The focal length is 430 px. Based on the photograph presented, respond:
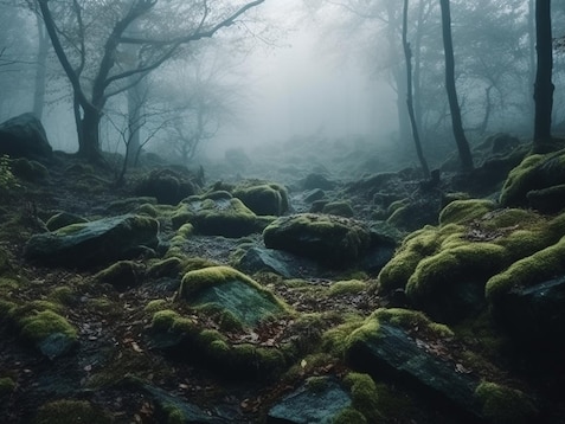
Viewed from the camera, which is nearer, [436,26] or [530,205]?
[530,205]

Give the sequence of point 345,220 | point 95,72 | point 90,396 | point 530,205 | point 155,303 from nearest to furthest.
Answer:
point 90,396, point 155,303, point 530,205, point 345,220, point 95,72

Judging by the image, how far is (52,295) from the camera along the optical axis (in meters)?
7.69

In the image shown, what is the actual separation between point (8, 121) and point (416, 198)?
2015 cm

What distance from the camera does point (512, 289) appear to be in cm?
609

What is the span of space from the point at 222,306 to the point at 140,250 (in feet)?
15.1

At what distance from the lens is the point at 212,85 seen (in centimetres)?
4502

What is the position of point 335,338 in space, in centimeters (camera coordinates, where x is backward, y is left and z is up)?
(-650, -81, -192)

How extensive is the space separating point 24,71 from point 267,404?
197ft

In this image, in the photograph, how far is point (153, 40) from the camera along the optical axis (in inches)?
960

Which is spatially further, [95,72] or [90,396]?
[95,72]

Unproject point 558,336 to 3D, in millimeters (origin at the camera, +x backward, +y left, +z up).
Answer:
(-5539, -3540, -1605)

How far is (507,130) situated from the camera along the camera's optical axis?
1532 inches

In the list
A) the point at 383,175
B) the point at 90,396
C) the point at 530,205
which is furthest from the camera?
the point at 383,175

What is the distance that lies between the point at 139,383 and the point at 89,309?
2789 mm

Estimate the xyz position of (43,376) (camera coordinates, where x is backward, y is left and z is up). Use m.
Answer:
(-5.48, 3.10, -2.12)

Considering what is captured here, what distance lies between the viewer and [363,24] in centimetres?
3846

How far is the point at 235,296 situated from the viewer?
24.2 feet

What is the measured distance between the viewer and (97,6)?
23.3m

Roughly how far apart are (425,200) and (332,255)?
22.4 feet

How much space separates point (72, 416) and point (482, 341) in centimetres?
544

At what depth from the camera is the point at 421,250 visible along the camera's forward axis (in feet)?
28.4

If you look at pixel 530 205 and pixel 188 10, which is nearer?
pixel 530 205
